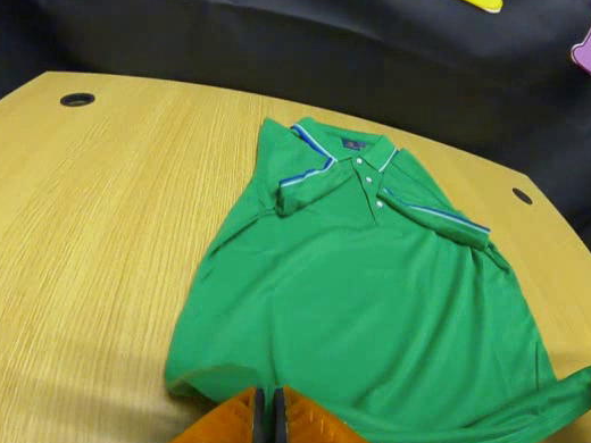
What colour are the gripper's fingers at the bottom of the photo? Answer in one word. Orange
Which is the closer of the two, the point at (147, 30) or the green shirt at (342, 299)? the green shirt at (342, 299)
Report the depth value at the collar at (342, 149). 439 mm
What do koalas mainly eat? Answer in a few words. Eucalyptus leaves
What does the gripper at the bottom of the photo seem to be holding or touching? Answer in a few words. The bottom hem of a shirt
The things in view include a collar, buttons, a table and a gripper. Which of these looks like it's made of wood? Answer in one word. Table
